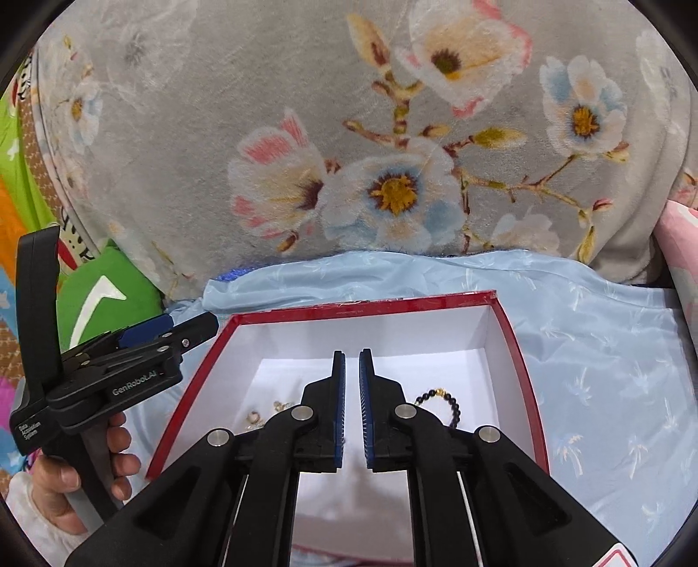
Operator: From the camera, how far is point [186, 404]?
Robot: roughly 23.7cm
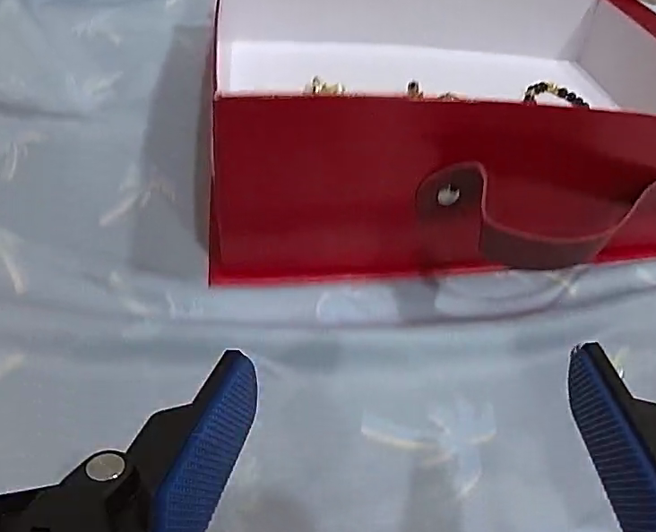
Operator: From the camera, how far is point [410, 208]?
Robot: roughly 22.9cm
